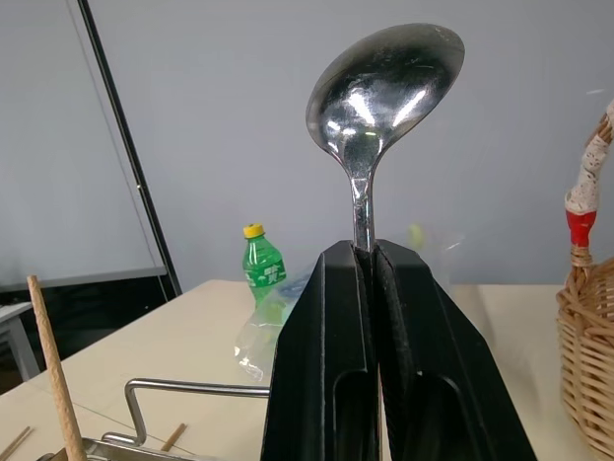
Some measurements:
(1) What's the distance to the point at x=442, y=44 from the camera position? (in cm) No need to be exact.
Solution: 11 cm
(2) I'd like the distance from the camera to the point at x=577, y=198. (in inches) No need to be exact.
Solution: 11 in
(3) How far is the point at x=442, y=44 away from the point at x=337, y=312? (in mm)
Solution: 85 mm
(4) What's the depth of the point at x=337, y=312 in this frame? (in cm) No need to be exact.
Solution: 7 cm
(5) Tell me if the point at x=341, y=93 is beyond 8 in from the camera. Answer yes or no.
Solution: No
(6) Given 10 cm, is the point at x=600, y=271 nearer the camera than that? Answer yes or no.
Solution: No
